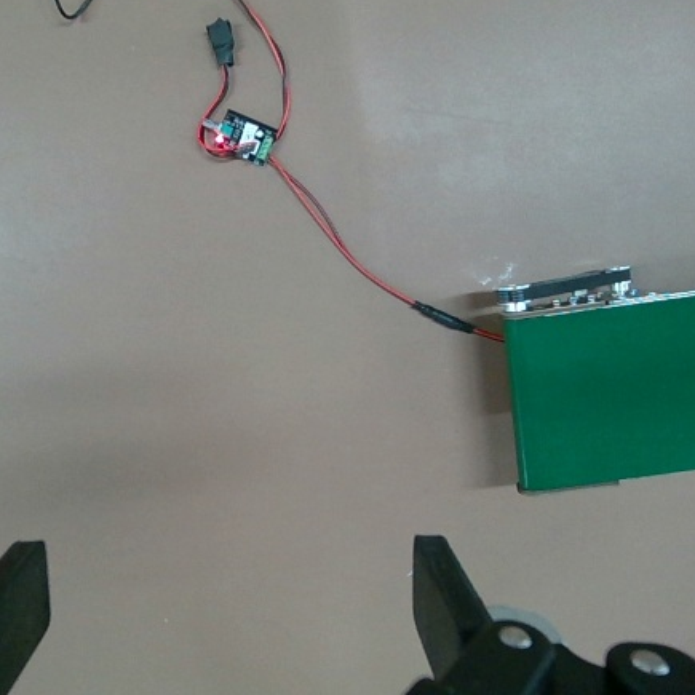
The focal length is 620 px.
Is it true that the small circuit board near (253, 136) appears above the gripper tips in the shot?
Yes.
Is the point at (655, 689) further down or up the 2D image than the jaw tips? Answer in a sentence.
The point at (655, 689) is further down in the 2D image.
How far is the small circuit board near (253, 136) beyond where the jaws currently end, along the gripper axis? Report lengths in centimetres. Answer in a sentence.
Looking down the gripper's axis, the fingertips are behind the small circuit board near (253, 136) by 40.2 cm.
